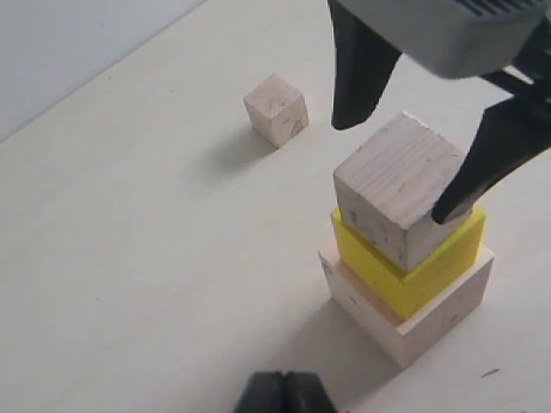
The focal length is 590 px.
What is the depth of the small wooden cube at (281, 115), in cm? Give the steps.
Actual span: about 5.4 cm
Edge pixels: (258, 87), (297, 134)
Apparent span = sqrt((297 - 258)^2 + (134 - 87)^2) = 61 px
Distance = focal length * actual span / apparent span = 590 * 5.4 / 61 = 52.2 cm
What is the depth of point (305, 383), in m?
0.110
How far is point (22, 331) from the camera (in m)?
0.508
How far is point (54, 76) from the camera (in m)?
0.604
